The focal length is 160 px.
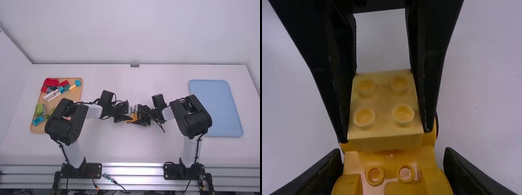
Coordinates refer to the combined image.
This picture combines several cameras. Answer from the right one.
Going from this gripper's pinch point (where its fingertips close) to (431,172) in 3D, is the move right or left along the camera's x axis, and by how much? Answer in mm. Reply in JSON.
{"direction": "right", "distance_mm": 19}

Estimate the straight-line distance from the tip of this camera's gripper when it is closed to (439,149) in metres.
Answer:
0.036

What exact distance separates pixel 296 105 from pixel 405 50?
0.116 metres

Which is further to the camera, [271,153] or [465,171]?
[271,153]

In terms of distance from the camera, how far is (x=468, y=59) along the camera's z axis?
15.5cm

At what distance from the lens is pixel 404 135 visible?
0.238 feet

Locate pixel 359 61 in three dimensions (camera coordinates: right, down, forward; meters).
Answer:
(-0.033, -0.038, 0.161)

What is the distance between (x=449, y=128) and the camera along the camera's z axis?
0.389 feet

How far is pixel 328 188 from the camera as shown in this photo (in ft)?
0.254

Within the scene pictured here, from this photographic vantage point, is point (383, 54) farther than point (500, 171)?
Yes

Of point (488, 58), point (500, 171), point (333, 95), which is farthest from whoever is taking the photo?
point (488, 58)

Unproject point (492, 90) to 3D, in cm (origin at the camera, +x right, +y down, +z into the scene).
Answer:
(8.5, -0.8, 13.5)

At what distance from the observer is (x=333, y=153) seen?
85 mm

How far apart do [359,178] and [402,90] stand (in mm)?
51

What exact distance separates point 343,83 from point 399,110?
0.093 ft

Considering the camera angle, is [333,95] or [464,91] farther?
[464,91]

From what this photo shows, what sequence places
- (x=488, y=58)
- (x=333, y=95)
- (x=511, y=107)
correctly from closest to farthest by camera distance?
1. (x=333, y=95)
2. (x=511, y=107)
3. (x=488, y=58)

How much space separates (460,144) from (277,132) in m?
0.139

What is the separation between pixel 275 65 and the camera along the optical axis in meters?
0.164

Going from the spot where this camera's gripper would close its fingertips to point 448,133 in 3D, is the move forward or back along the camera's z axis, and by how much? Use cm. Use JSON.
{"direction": "forward", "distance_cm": 2.2}

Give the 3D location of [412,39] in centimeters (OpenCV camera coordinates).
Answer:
(1.1, -3.4, 9.1)

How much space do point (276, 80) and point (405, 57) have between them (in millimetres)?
129

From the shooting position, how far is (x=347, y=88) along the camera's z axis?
7.5 cm

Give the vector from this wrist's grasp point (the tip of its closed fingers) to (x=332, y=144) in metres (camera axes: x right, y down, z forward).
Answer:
(-0.044, -0.002, 0.022)

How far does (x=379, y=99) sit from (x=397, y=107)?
1.1cm

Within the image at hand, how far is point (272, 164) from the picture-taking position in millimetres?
111

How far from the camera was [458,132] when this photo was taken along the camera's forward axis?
0.117 meters
